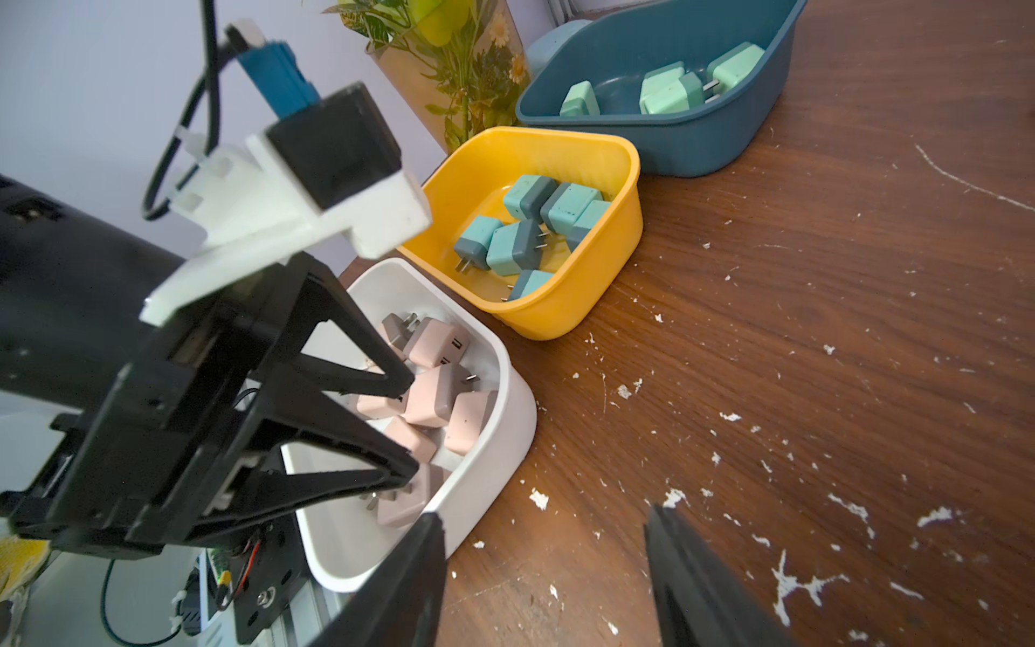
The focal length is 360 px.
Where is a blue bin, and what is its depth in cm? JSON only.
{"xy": [688, 142], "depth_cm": 28.0}
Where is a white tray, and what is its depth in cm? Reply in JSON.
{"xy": [346, 542], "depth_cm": 23.6}
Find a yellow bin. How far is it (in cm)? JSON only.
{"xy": [584, 158], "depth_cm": 31.6}
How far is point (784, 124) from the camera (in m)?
0.316
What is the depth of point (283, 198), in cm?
11.6
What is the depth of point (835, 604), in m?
0.156
